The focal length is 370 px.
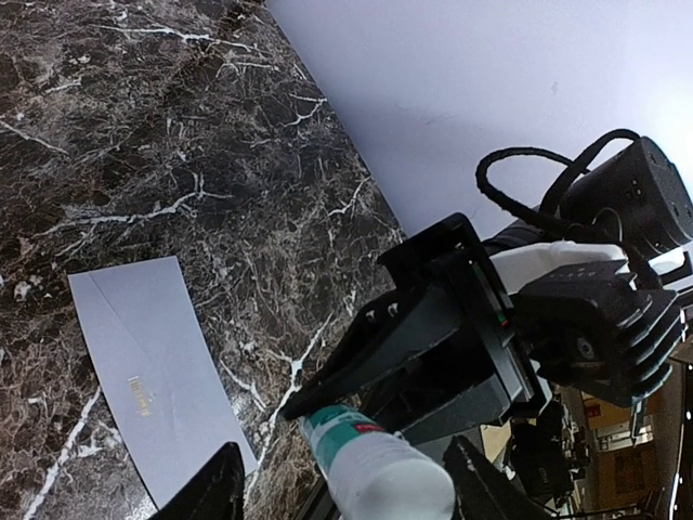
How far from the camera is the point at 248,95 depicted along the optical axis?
1.621ft

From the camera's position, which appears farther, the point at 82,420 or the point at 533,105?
the point at 533,105

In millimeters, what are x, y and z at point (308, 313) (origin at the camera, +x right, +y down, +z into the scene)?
(-36, 63, 451)

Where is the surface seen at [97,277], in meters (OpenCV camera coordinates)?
(-0.197, 0.013, 0.263)

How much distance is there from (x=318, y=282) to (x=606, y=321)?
1.389 ft

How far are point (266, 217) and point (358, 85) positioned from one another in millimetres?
425

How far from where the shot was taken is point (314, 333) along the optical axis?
447 mm

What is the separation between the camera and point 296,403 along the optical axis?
13.0cm

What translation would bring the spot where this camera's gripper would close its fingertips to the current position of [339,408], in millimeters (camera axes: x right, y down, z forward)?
(-2, -4, 28)

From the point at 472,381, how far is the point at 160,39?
0.509 metres

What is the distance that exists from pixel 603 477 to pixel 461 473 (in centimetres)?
595.0

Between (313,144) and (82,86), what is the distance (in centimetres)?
36.9

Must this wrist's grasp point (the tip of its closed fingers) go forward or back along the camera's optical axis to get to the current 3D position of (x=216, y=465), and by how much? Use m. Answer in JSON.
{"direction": "back", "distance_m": 0.018}

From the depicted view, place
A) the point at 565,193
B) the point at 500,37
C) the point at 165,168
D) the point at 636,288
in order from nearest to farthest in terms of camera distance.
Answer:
the point at 636,288 < the point at 565,193 < the point at 165,168 < the point at 500,37

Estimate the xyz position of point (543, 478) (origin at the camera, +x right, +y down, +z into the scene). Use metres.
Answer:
(1.990, 2.092, 2.798)

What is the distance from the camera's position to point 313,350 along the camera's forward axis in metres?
0.436

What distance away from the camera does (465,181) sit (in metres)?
0.706

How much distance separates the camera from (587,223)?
154 millimetres

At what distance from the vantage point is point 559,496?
282.7 centimetres

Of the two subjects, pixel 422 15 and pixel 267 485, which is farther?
pixel 422 15

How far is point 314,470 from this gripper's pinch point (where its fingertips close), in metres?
0.331

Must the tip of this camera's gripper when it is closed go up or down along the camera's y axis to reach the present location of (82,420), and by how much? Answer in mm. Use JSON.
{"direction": "down", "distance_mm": 66}

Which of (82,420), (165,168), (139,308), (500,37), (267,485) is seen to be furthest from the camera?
(500,37)

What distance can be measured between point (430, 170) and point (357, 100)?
21.0 centimetres

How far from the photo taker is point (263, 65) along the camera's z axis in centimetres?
54.8

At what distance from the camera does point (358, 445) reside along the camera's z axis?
0.275ft
